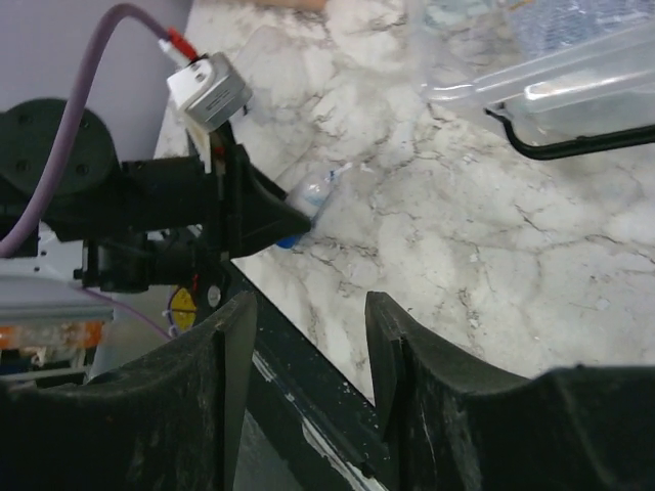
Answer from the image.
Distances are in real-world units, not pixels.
How far off is the point at (255, 390) from the point at (450, 127)? 34.2cm.
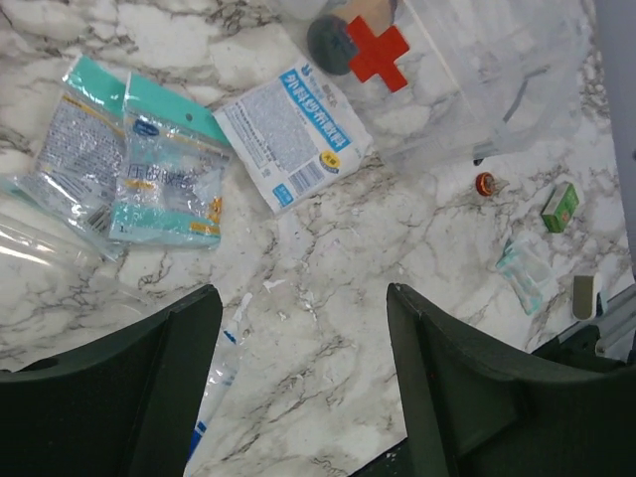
How far off is the point at (469, 121) from the point at (432, 195)? 12.6cm.
